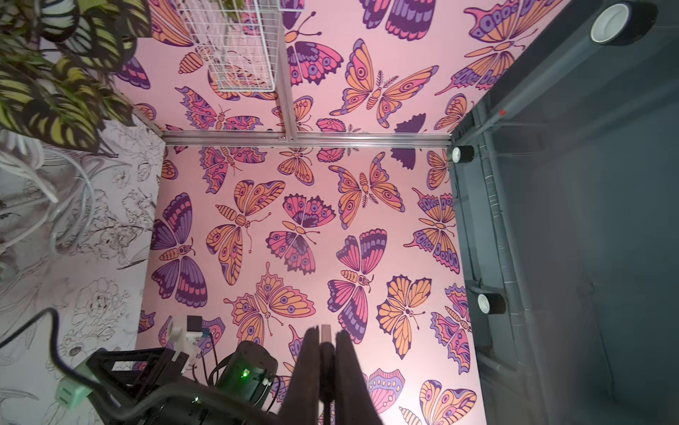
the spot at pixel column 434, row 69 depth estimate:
0.559 metres
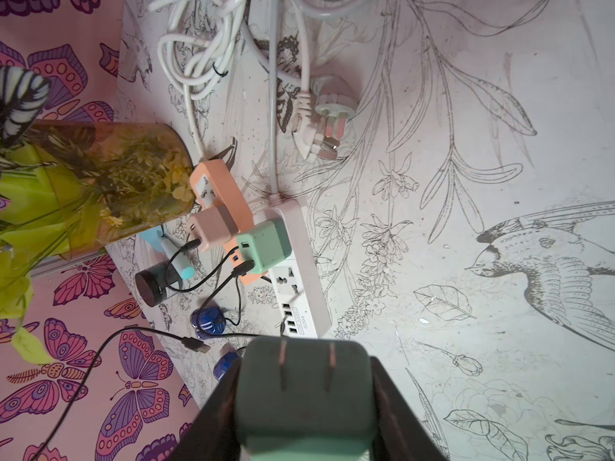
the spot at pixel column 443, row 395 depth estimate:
0.266 metres
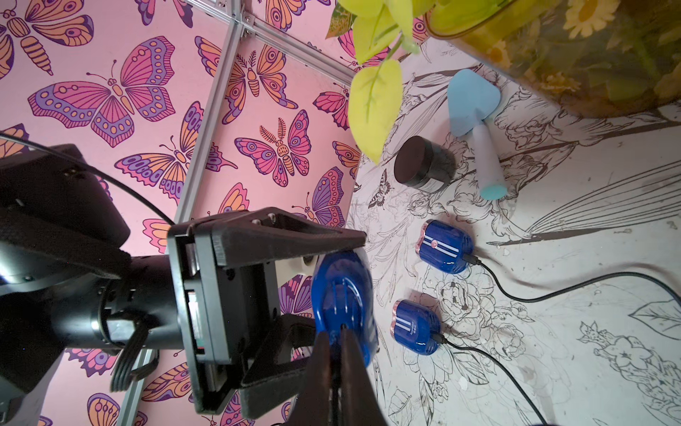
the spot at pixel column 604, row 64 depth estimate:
0.161 metres
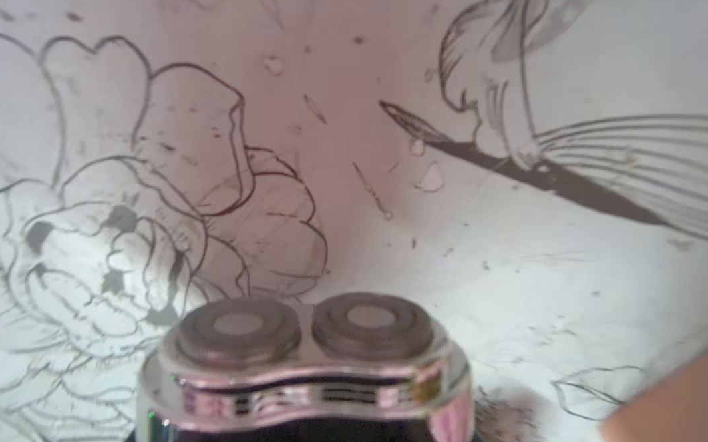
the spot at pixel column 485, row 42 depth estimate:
0.103 metres
